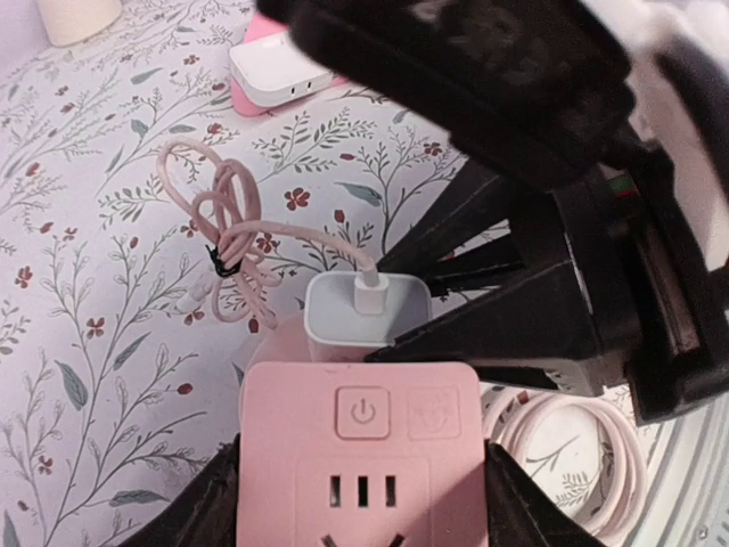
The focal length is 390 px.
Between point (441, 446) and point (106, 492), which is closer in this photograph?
point (441, 446)

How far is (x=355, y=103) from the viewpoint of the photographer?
282mm

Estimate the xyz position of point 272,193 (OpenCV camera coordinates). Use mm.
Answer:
(-55, -47, 236)

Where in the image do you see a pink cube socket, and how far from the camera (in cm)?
[362,456], 8.1 cm

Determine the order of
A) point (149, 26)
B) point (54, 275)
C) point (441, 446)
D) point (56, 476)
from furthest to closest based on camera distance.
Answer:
point (149, 26), point (54, 275), point (56, 476), point (441, 446)

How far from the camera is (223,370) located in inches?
7.26

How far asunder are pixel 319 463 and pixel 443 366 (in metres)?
0.038

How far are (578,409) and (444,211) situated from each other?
0.508ft

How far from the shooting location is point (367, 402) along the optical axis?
0.286ft

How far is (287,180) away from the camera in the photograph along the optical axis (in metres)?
0.241

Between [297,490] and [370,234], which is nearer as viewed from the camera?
[297,490]

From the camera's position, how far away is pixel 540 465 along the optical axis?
172 millimetres

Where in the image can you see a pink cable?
[228, 239]

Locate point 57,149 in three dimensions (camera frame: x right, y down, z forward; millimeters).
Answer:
(-251, -98, 243)

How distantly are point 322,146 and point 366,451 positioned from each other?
0.713 feet

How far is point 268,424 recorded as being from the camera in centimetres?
8.5

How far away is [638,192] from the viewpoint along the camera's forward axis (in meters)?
0.072

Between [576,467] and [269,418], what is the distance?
0.180 m

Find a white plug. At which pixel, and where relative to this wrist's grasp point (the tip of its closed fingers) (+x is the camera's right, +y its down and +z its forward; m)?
(367, 310), offset (0.002, -0.038, 0.030)

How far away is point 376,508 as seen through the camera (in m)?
0.076
